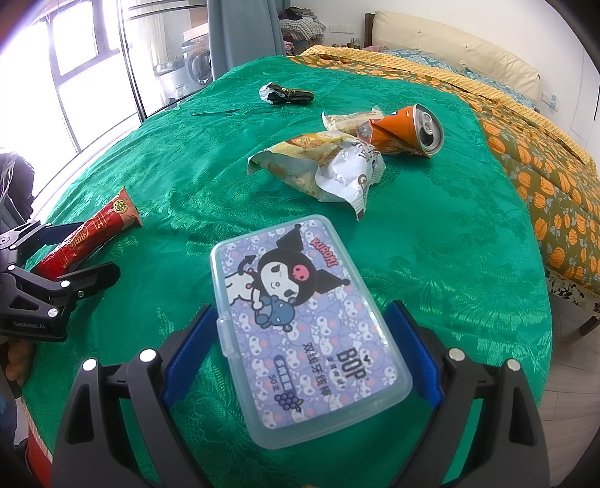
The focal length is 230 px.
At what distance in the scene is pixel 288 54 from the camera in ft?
4.989

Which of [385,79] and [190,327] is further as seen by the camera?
[385,79]

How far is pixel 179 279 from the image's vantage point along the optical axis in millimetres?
125

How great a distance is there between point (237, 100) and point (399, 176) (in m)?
0.351

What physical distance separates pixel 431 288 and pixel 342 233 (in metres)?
0.065

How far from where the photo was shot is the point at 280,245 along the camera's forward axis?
98 mm

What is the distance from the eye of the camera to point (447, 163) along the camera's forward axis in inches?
8.21

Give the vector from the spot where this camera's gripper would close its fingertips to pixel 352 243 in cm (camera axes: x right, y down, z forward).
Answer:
(3.1, -4.0, 1.1)

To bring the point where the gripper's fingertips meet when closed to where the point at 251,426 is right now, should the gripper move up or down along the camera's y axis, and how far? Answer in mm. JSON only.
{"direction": "down", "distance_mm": 22}

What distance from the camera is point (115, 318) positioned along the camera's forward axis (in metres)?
0.106

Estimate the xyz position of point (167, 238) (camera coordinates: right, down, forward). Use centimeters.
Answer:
(-9.6, -0.7, 14.7)

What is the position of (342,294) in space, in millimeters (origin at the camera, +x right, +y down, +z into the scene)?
(16, 17, 83)

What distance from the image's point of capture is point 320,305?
81mm

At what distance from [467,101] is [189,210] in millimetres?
792

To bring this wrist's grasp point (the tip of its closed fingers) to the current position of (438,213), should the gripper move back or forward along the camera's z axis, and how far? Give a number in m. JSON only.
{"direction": "forward", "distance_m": 0.027}

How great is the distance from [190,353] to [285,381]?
0.128 feet

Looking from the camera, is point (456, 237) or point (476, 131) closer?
point (456, 237)

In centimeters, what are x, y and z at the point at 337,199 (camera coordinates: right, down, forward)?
(2.5, -3.2, 14.8)

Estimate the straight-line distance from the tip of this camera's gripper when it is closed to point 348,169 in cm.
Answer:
8.9

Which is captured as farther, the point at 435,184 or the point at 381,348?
the point at 435,184

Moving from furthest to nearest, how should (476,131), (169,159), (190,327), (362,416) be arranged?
1. (476,131)
2. (169,159)
3. (190,327)
4. (362,416)

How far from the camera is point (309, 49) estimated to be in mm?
796

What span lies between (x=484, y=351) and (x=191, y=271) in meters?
0.177

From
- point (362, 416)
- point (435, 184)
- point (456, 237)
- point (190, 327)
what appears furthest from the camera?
point (435, 184)

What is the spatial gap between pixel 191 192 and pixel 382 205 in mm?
158

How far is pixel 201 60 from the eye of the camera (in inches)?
63.21

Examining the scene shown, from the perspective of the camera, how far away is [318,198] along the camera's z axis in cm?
15.5
